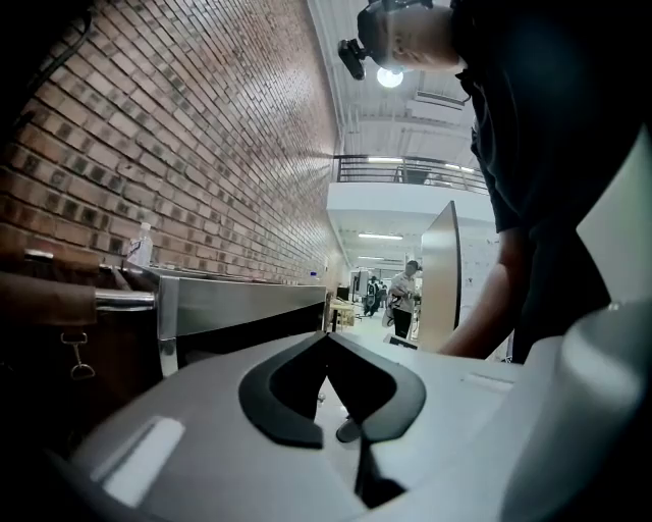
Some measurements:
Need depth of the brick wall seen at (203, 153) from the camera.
It's 0.5 m away.
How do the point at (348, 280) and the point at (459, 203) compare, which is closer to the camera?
The point at (459, 203) sits closer.
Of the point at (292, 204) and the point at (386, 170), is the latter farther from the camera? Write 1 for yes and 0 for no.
1
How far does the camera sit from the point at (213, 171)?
It's roughly 0.6 m from the lens.
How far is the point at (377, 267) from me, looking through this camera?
5.2 m from the camera.
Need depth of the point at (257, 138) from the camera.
The camera is 0.8 m from the point at (257, 138).
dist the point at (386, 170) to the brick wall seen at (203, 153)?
Estimated: 3.5 m.
